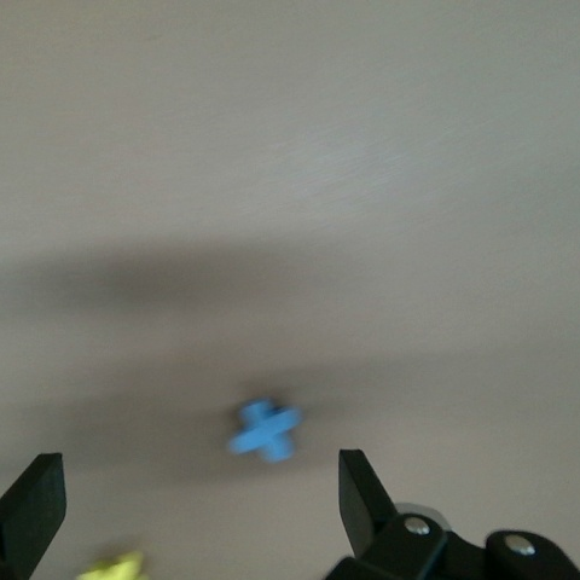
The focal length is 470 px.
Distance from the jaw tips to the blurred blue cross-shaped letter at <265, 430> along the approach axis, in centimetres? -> Ignoring sideways offset, the blurred blue cross-shaped letter at <265, 430> is ahead of the fingertips along the gripper's axis by 4.5 centimetres.
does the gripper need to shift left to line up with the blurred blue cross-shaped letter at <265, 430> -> no
